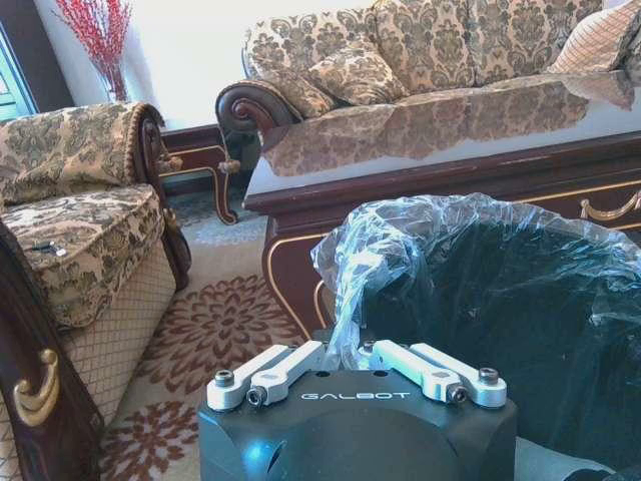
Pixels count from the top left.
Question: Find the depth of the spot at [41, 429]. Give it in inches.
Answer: 24.8 in

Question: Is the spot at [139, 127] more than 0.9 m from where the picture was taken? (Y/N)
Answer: Y

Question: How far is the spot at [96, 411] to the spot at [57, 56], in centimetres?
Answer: 235.1 cm

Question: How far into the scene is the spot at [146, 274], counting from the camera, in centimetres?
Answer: 113.1 cm

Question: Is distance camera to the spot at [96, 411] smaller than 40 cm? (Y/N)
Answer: N

